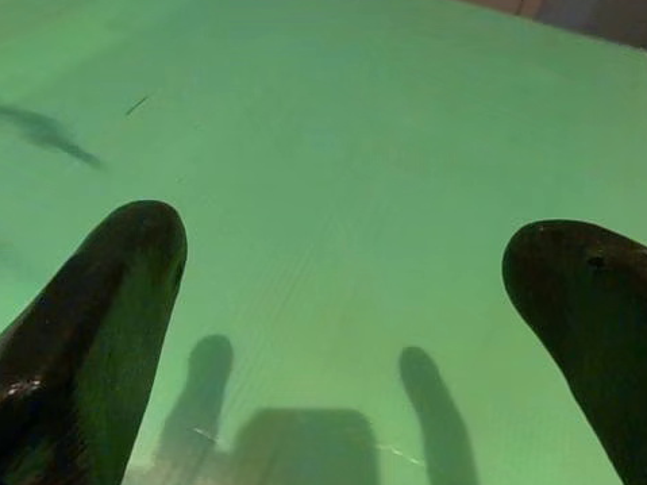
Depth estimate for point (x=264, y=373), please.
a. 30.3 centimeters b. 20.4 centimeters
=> b. 20.4 centimeters
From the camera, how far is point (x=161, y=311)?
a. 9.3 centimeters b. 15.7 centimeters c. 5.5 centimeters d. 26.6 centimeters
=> a. 9.3 centimeters
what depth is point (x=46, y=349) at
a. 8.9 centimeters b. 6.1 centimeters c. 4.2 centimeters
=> b. 6.1 centimeters
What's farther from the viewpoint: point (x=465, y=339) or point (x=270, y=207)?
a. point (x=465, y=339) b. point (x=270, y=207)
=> b. point (x=270, y=207)
